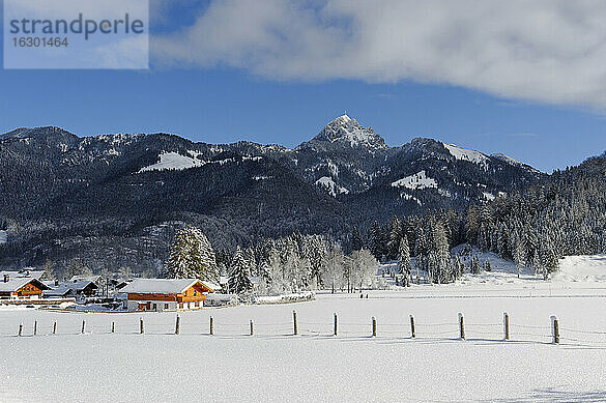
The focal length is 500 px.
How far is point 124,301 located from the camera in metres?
69.4

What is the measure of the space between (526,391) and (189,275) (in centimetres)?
6912

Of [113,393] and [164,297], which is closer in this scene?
[113,393]

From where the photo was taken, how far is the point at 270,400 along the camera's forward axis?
12714mm

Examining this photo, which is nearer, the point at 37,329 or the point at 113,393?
the point at 113,393

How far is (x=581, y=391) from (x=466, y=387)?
2.74 m

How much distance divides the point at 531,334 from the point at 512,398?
1349 centimetres

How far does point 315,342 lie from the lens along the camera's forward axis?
887 inches

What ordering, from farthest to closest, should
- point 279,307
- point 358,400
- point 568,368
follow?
point 279,307, point 568,368, point 358,400

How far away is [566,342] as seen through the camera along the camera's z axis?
20245 mm

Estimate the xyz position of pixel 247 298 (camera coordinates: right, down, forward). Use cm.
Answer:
(-787, 1372, 7056)

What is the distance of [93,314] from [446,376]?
168 feet

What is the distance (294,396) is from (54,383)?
7574mm

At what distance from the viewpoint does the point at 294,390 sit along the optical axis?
1368cm

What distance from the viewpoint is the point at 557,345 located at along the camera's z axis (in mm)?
19308

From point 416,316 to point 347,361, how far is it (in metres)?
22.8

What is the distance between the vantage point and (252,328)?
2607cm

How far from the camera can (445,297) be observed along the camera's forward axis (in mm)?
69405

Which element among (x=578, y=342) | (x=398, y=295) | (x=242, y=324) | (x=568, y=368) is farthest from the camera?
(x=398, y=295)

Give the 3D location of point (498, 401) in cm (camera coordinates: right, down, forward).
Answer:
(468, 478, 1200)

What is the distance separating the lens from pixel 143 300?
217ft

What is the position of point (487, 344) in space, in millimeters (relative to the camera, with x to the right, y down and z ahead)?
(7384, 5737, 20108)

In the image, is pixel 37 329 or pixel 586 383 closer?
pixel 586 383
